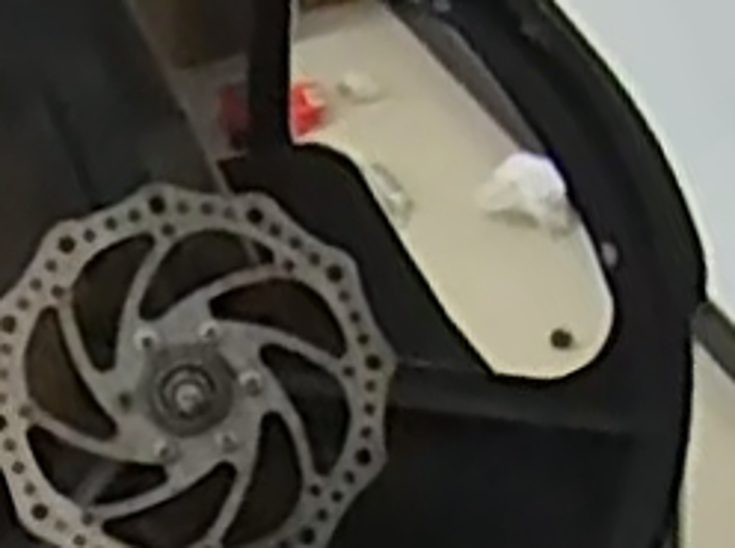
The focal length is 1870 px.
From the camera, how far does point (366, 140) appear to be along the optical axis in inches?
78.26

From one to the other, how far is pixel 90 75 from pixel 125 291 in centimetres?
9.7

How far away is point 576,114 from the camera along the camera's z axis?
0.756 m

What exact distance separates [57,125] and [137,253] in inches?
3.18

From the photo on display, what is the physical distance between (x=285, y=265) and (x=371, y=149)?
4.208ft

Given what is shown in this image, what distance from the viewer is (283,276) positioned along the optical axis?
70.7cm

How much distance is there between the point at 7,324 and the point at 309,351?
113mm

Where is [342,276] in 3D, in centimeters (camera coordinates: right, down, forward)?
(-1.0, 0.1, 71.1)

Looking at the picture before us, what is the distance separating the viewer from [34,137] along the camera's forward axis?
2.485ft

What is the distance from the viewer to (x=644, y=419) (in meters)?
0.771

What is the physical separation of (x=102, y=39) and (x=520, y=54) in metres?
0.166

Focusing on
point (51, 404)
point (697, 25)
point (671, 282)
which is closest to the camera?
point (51, 404)

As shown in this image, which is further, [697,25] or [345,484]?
[697,25]

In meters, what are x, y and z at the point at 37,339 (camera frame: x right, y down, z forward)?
(-0.123, 0.024, 0.699)

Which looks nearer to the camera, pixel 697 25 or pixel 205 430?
pixel 205 430

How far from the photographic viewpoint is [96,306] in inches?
27.56

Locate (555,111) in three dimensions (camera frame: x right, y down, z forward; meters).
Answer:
(0.076, -0.066, 0.763)

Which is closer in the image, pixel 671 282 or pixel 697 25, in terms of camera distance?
pixel 671 282

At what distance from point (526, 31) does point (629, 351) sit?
0.137 meters

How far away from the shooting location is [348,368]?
2.328 ft

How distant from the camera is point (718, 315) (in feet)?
5.226

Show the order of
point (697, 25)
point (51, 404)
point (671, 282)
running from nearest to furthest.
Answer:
point (51, 404)
point (671, 282)
point (697, 25)

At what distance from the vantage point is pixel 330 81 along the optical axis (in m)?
2.011
